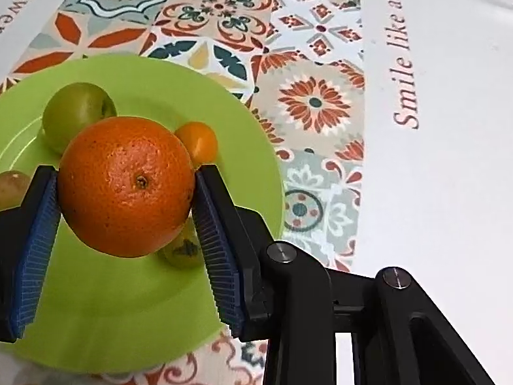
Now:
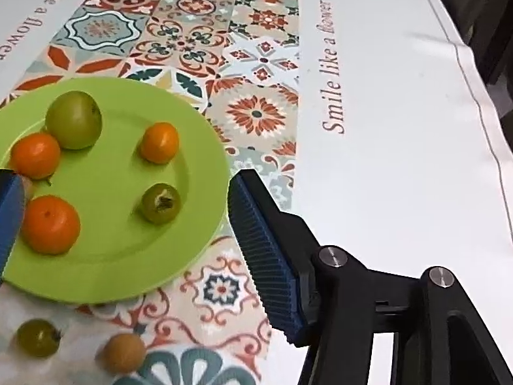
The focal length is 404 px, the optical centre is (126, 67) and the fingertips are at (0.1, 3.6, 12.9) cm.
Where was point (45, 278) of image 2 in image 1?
[39, 336]
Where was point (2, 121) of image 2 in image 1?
out of view
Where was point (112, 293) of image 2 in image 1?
[122, 356]
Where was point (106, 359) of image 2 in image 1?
out of view
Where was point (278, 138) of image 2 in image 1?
[342, 135]
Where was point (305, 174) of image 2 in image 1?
[374, 185]
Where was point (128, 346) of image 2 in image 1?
out of view
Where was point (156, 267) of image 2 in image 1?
[181, 327]
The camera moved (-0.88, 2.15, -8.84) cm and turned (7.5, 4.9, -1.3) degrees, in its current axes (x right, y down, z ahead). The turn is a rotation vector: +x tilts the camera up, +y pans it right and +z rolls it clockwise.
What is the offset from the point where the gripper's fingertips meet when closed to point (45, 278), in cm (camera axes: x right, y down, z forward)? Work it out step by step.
Match in image 1: (39, 336)
Lens distortion: too large to triangulate
Depth ≈ 24.0 cm
Right of the camera ≈ -5.4 cm
Down from the camera ≈ 14.1 cm
Offset = (right, down, depth) − fingertips = (-5.4, 14.1, 24.0) − (0.1, 3.6, 12.9) = (-5.5, 10.5, 11.1) cm
Would the fingertips close on that exact spot? no
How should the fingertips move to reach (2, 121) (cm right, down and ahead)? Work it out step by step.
Match in image 1: out of view, so can't triangulate
Depth ≈ 35.1 cm
Right of the camera ≈ -11.2 cm
Down from the camera ≈ 4.9 cm
Offset = (right, down, depth) − fingertips = (-11.2, 4.9, 35.1) − (0.1, 3.6, 12.9) = (-11.3, 1.3, 22.2) cm
Would the fingertips close on that exact spot? no
